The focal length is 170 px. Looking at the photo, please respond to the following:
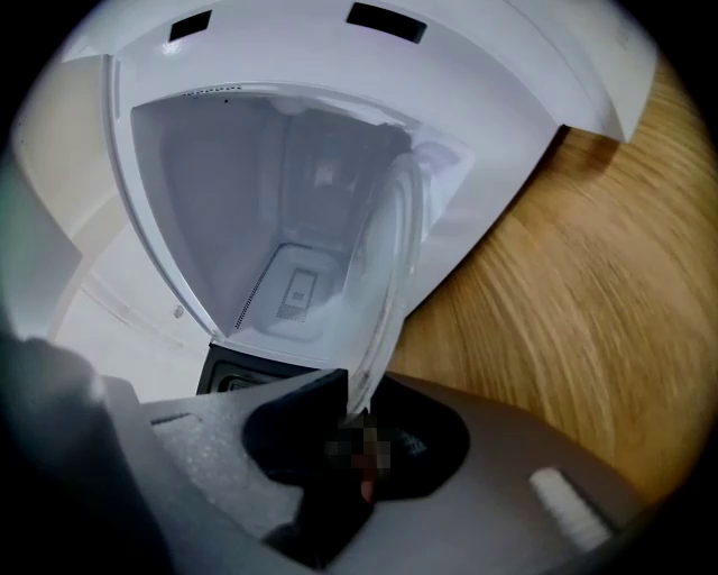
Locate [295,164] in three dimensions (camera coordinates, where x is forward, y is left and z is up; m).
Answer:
(0.248, 0.113, 0.212)

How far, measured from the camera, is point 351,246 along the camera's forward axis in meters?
0.405

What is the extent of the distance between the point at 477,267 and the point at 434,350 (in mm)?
71

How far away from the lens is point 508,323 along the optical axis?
2.86 inches

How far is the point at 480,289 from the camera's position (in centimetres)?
9.6

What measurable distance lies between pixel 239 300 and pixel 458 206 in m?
0.304

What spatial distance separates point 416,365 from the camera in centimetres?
14.0

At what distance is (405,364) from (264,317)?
0.804ft

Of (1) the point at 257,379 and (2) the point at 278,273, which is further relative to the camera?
(2) the point at 278,273

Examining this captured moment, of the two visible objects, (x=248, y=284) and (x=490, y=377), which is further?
(x=248, y=284)

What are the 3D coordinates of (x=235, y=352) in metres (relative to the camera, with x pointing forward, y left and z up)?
(0.224, 0.200, -0.105)

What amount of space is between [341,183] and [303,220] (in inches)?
4.72

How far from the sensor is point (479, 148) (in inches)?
1.89

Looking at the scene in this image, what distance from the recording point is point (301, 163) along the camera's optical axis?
247 millimetres

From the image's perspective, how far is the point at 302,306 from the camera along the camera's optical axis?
332 millimetres

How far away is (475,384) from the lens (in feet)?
0.269

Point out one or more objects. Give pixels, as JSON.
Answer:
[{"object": "clear glass turntable plate", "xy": [387, 268]}]

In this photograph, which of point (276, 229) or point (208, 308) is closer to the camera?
point (208, 308)
